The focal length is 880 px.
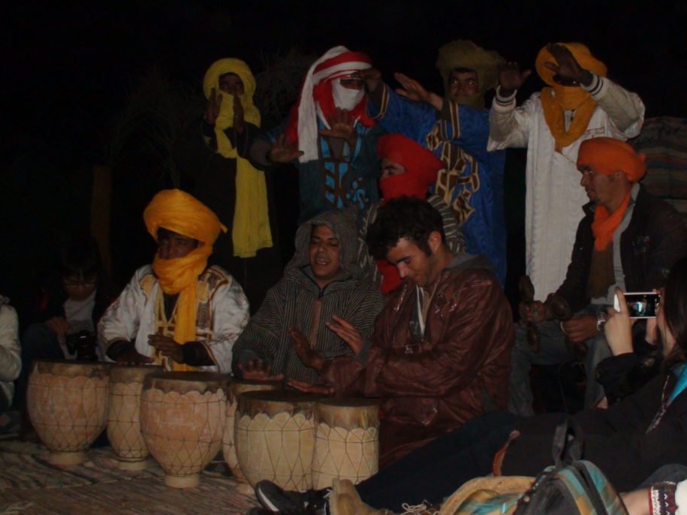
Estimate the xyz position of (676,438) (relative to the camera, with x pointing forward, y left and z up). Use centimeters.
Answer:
(235, -89, -49)

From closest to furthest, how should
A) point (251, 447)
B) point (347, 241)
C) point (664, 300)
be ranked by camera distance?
point (664, 300) → point (251, 447) → point (347, 241)

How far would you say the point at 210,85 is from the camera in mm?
5755

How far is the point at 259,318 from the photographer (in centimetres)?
462

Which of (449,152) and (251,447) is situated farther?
(449,152)

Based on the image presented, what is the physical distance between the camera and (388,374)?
359 centimetres

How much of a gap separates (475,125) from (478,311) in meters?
1.69

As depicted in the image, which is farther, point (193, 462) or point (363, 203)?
point (363, 203)

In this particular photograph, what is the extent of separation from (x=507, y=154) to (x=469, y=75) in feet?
2.73

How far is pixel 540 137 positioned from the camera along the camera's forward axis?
4891 mm

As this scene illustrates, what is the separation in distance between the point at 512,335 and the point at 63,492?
2.10 metres

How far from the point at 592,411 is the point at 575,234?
2.01 m

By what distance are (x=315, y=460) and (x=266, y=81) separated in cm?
542

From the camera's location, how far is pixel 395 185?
4.88m

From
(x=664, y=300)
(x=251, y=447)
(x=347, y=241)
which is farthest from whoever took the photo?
(x=347, y=241)

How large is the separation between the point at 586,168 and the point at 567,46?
75cm

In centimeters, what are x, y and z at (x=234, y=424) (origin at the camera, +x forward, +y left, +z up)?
(378, 47, -72)

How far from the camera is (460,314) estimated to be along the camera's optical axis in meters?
3.62

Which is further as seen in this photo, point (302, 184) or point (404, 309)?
point (302, 184)

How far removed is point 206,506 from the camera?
3.74 m

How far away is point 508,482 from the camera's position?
7.88 ft

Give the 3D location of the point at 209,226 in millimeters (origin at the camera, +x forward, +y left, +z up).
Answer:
(4924, 756, 175)

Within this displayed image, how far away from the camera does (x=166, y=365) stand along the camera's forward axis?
15.5 feet
